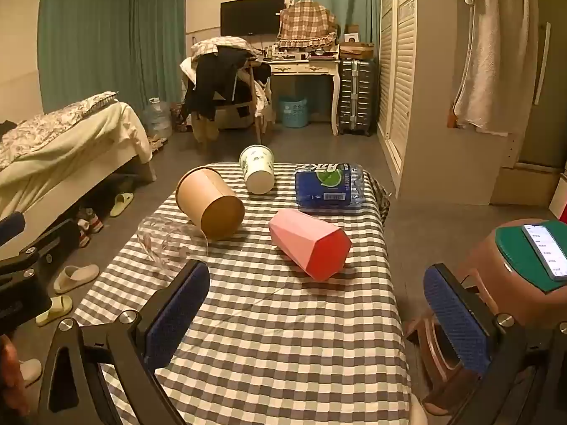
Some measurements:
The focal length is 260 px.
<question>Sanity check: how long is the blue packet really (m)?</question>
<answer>0.11 metres</answer>
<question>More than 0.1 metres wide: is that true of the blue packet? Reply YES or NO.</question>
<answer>NO</answer>
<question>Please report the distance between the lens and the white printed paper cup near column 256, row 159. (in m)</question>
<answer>0.47 metres</answer>
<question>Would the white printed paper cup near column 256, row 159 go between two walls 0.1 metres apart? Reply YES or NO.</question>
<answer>YES</answer>
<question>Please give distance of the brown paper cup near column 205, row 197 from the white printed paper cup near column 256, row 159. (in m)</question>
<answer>0.16 metres</answer>
